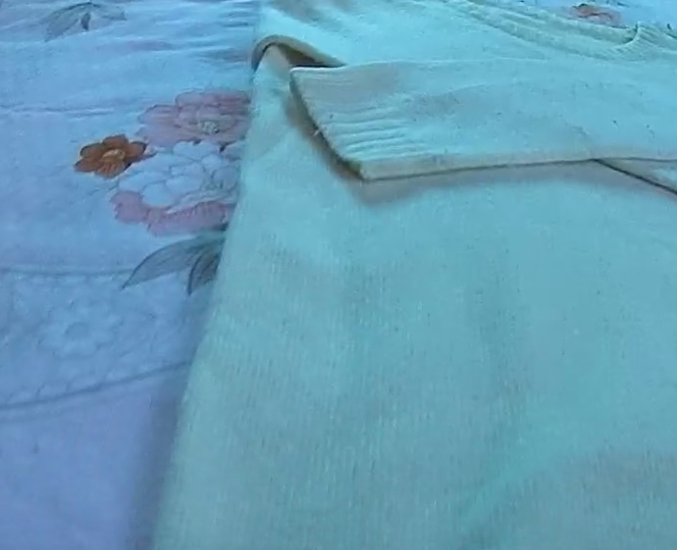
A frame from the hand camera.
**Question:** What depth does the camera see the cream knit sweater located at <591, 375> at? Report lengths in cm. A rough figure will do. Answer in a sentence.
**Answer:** Relative to the camera, the cream knit sweater located at <591, 375> sits at a depth of 22 centimeters.

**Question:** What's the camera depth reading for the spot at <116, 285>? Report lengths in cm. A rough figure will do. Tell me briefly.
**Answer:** The camera depth at the spot at <116, 285> is 23 centimeters.

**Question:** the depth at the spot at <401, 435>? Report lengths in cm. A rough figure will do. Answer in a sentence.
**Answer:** In this image, the depth of the spot at <401, 435> is roughly 19 centimeters.

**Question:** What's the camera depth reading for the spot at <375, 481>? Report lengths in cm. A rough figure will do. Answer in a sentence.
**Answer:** The distance from the camera to the spot at <375, 481> comes out to 18 centimeters.

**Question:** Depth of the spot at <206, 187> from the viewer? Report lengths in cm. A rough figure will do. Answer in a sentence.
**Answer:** In this image, the depth of the spot at <206, 187> is roughly 28 centimeters.

